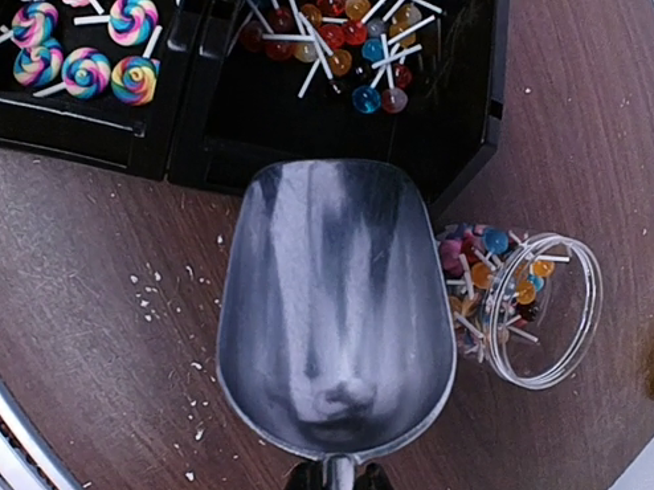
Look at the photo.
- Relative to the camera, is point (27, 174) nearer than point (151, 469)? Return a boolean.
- true
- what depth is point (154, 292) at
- 23.5 cm
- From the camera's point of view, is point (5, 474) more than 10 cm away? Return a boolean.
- true
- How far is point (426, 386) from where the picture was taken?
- 10.3 cm
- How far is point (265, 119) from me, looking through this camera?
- 22.0 cm
